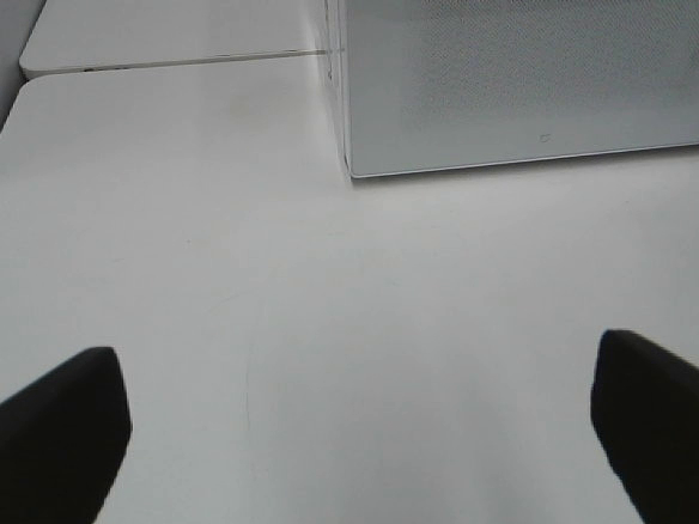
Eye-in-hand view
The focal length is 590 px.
The microwave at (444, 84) lies roughly 39.3 cm from the fingertips.
